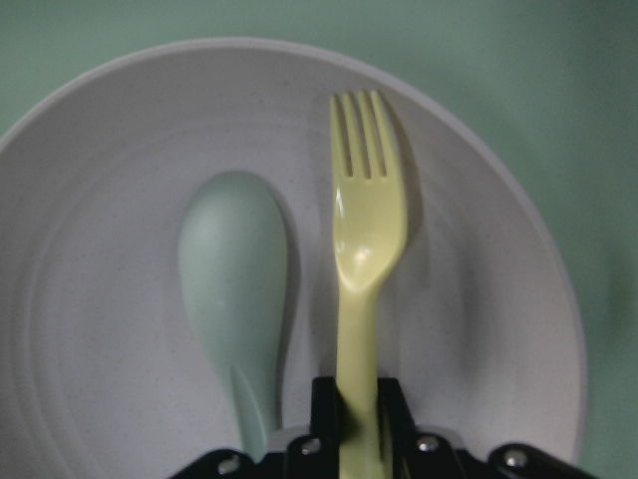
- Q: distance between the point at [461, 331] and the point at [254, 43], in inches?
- 4.2 inches
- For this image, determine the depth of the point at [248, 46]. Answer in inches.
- 4.9 inches
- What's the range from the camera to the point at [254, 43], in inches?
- 4.9 inches
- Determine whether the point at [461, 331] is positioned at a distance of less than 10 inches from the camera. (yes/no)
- yes
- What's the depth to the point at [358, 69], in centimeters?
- 12.7 centimeters
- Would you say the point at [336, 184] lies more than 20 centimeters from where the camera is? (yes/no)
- no
